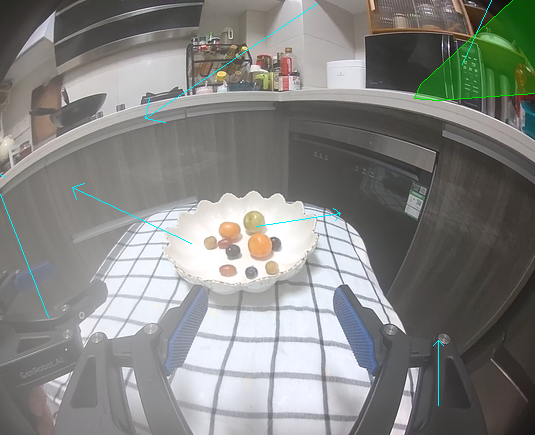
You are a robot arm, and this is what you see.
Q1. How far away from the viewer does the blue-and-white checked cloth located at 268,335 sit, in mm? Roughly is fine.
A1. approximately 258 mm

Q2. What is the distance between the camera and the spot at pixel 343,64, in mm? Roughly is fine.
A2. approximately 634 mm

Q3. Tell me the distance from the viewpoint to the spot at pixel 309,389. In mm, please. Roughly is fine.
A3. approximately 186 mm

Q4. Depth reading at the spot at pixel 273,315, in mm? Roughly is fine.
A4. approximately 287 mm

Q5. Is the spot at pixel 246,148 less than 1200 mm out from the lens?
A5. yes

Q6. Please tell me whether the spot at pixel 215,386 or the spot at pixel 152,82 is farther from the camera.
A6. the spot at pixel 152,82

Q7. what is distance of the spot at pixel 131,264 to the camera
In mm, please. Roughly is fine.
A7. approximately 368 mm

